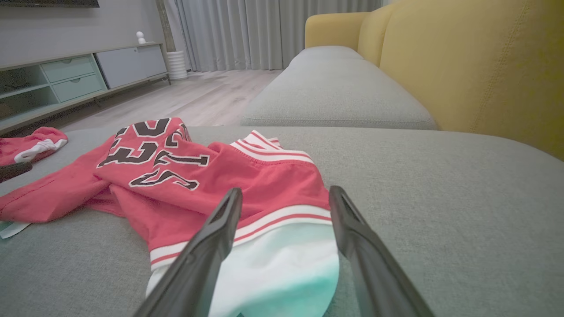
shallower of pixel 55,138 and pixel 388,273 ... pixel 388,273
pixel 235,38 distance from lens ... 3.460 m
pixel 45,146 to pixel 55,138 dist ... 0.071 m
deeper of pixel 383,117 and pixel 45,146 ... pixel 383,117
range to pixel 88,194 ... 0.224 m
